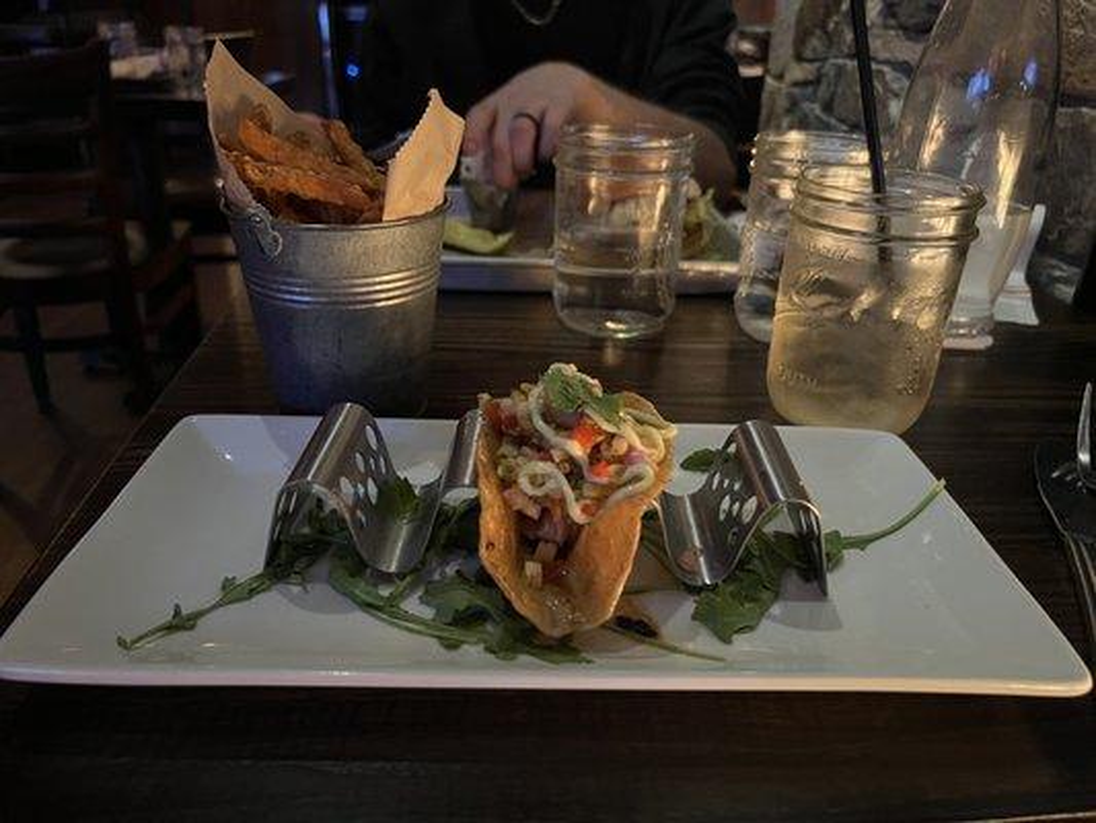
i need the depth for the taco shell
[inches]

19.7

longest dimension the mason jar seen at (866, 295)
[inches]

4.8

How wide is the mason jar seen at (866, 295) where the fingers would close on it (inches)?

3.1

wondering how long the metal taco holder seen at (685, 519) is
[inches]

8.2

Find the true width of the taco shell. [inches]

2.3

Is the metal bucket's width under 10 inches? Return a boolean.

True

